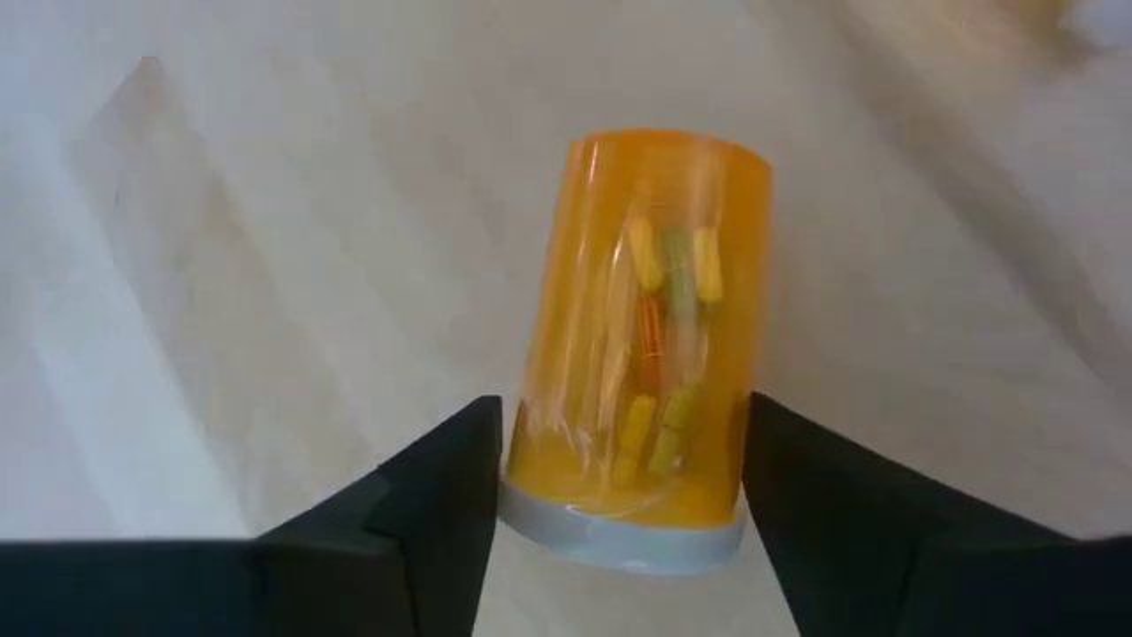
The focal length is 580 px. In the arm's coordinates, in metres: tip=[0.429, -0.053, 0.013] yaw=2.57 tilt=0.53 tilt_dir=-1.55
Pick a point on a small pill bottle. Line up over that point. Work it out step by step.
Small pill bottle: at (623, 476)
Spot straight below the gripper: (623, 423)
Error right in the image ≈ 0.006 m
Error up in the image ≈ -0.006 m
Image right, in the arm's axes = (cos(yaw), sin(yaw)) = (cos(2.57), sin(2.57)) = (-0.841, 0.541)
Image up, in the arm's axes = (-sin(yaw), cos(yaw)) = (-0.541, -0.841)
Move = error right · image right + error up · image up = 0.006 · (-0.841, 0.541) + (-0.006) · (-0.541, -0.841) = (-0.002, 0.008) m
New position = tip + move = (0.429, -0.053) + (-0.002, 0.008) = (0.427, -0.045) m
Length of the move = √((-0.002)² + 0.008²) = 0.008 m
Lined up before the move (within 0.02 m)? 0.008 < 0.02, so yes
